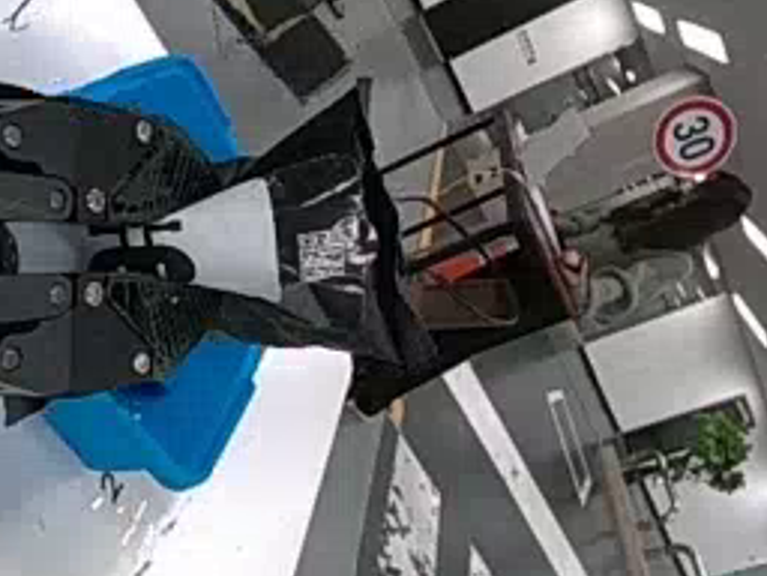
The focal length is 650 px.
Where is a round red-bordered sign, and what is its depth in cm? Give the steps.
Pixel: (696, 130)
Edges: (654, 136), (735, 136)
Span in the image = 735 - 654 = 81 px
Real span: about 40.4 cm
Depth = focal length * real span / span in the image = 650 * 40.4 / 81 = 324.2 cm
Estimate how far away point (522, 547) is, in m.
3.649
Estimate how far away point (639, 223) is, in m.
2.034
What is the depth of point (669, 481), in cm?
688.7
